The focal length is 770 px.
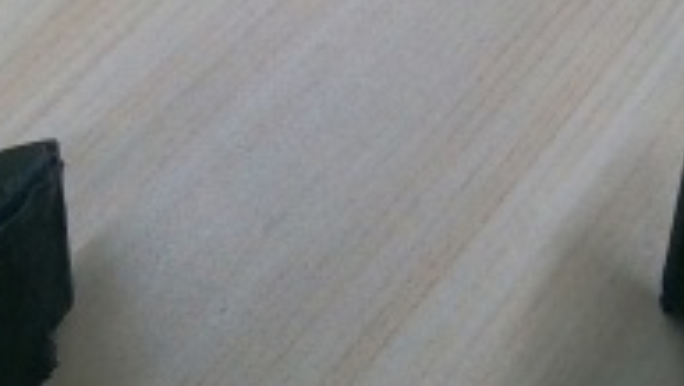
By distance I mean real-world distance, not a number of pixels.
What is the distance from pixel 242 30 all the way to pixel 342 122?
0.077 feet

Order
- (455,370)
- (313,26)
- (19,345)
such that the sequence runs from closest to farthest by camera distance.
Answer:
(19,345), (455,370), (313,26)

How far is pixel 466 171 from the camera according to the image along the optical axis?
0.383 feet

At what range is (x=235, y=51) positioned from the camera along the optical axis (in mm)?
124

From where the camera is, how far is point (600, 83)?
124 millimetres

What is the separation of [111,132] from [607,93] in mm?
78

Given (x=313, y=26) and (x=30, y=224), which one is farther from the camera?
(x=313, y=26)

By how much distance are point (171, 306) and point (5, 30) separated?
0.056 meters

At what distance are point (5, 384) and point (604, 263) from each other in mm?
80

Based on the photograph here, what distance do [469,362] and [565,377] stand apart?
0.013 metres

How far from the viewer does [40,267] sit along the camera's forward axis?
8.2 cm

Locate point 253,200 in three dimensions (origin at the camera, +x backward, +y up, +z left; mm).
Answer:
(-114, -1, 13)

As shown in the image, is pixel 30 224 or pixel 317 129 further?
pixel 317 129

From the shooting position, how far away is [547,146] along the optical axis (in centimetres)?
11.9

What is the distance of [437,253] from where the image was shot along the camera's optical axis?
0.112 metres

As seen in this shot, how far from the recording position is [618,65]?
0.412 ft

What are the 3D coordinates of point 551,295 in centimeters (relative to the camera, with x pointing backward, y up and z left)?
(-11.0, -1.4, -2.9)

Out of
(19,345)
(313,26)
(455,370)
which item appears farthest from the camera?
(313,26)

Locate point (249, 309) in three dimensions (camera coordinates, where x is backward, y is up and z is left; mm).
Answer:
(-107, -16, 13)

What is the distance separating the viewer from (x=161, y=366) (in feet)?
0.340

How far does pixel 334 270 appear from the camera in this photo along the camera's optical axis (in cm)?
11.0
